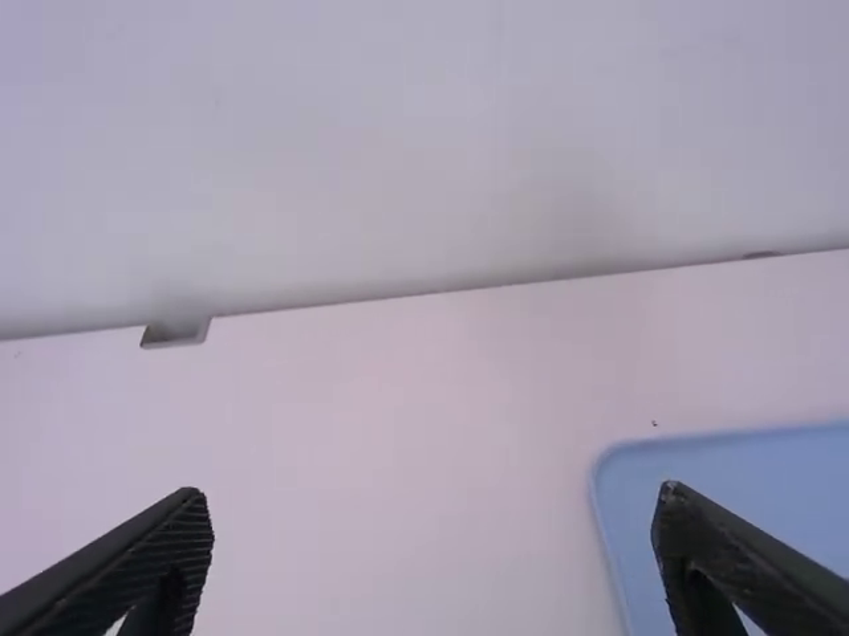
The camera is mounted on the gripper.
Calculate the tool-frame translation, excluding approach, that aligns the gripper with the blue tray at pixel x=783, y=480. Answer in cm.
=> 24.2 cm right; 17.7 cm down
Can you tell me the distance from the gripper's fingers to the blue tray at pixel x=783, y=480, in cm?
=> 36.1 cm
